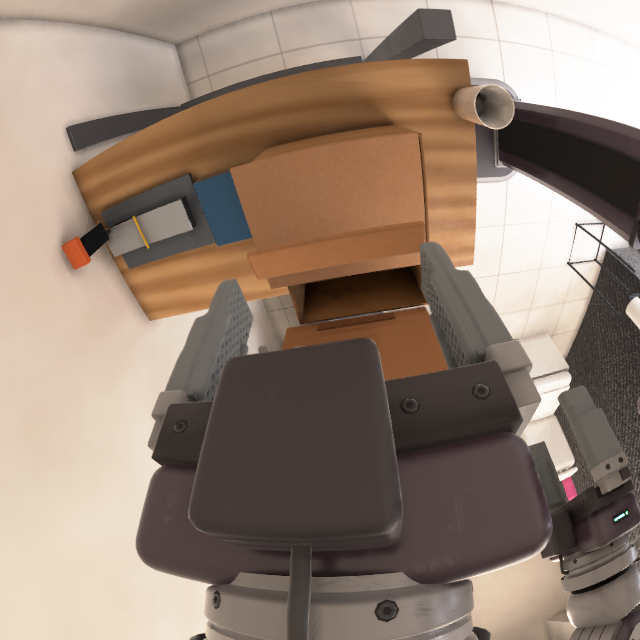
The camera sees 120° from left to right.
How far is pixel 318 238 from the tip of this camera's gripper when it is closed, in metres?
0.048

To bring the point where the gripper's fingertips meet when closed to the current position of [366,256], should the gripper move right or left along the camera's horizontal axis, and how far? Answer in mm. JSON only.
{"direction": "right", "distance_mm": 26}

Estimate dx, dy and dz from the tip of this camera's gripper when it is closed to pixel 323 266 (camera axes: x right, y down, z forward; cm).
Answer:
(-0.3, -1.7, 5.0)

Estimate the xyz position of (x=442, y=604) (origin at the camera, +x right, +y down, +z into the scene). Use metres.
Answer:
(0.021, 0.049, 0.033)

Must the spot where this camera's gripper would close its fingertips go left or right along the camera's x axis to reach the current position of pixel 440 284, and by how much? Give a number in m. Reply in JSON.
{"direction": "right", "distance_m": 0.042}

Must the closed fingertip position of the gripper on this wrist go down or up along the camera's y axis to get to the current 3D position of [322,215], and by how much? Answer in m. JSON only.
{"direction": "up", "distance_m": 0.109}

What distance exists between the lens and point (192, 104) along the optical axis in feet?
2.583

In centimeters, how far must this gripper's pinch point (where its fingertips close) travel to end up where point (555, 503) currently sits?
31.1

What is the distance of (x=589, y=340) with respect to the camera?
157.8 centimetres

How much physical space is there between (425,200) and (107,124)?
2.380ft

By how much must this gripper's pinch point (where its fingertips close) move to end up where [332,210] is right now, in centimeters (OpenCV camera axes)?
(1.0, -11.4, 19.9)

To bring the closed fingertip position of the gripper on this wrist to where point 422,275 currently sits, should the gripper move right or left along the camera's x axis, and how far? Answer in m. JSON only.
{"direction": "right", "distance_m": 0.046}

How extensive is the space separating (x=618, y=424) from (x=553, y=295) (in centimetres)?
101.9

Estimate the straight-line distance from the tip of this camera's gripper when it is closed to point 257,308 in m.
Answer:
1.383

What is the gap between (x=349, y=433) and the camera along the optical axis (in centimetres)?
4.2

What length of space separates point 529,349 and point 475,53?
173.3 centimetres

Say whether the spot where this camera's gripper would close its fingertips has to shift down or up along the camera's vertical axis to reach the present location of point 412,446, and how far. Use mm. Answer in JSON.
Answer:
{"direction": "down", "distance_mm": 46}

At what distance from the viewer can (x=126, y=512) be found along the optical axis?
439 millimetres

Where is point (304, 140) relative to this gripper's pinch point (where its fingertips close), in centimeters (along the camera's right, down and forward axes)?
(-2.9, -25.2, 25.0)

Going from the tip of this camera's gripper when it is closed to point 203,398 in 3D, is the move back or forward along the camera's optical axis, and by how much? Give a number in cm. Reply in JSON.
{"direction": "back", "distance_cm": 5.6}
